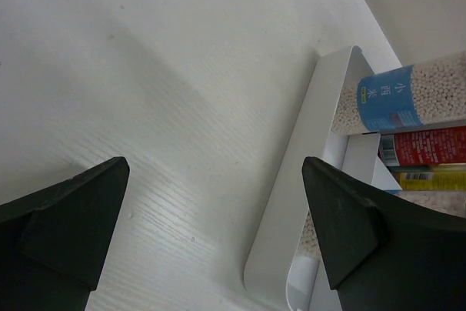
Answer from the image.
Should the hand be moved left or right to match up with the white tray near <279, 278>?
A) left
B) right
B)

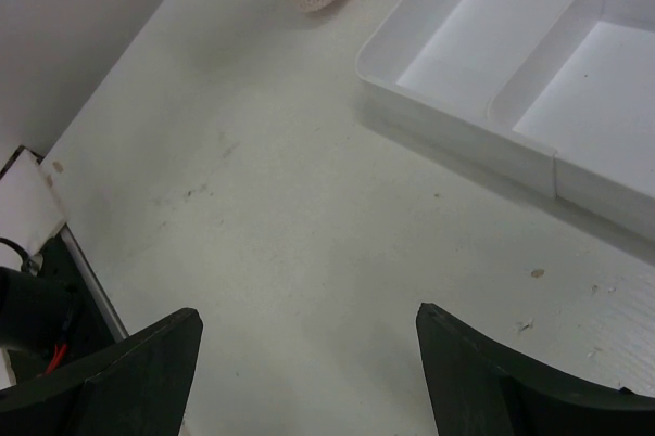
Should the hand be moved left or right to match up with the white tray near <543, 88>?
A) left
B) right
B)

